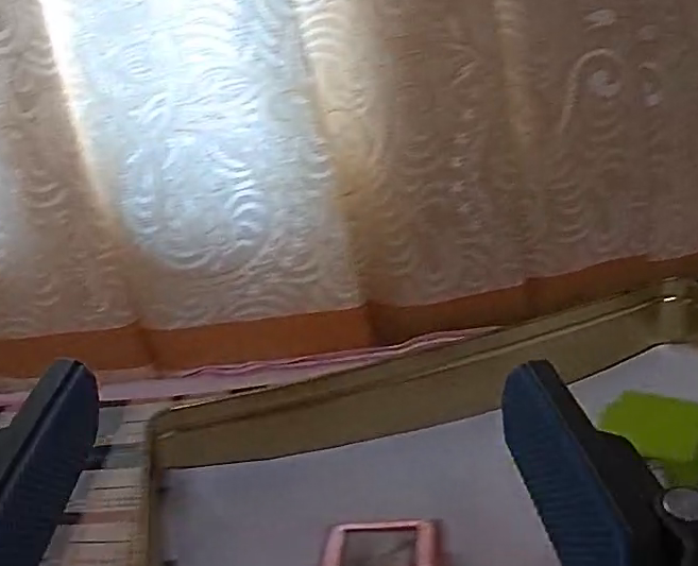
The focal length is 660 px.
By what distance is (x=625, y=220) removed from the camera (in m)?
0.41

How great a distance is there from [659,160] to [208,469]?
0.34 m

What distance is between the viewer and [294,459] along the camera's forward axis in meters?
0.30

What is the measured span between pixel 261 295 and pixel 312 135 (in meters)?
0.10

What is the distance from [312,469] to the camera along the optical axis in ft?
0.96

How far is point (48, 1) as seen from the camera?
325 mm

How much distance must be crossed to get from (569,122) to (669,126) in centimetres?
8.0

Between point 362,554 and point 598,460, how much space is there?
0.16m

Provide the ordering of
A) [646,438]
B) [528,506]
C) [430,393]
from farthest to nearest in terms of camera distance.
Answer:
[430,393] → [528,506] → [646,438]

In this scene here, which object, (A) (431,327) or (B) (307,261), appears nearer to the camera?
(B) (307,261)

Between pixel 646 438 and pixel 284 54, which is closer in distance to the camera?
pixel 646 438

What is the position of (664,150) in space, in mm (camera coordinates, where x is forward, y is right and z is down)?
(400, 215, -83)

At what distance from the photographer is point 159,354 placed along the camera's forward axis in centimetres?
41.9

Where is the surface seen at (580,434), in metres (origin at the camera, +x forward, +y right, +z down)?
(0.092, 0.035, 0.023)

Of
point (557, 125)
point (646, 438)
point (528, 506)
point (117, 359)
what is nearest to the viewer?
point (646, 438)

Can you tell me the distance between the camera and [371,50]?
1.202ft

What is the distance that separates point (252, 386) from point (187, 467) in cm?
10.8

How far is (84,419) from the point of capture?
100 millimetres

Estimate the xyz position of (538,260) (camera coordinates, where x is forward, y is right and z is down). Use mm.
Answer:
(424, 126, -13)

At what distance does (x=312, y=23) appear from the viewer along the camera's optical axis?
35.9 centimetres

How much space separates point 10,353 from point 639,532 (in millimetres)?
431

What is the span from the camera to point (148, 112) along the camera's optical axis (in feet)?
1.14

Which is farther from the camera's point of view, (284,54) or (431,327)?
(431,327)
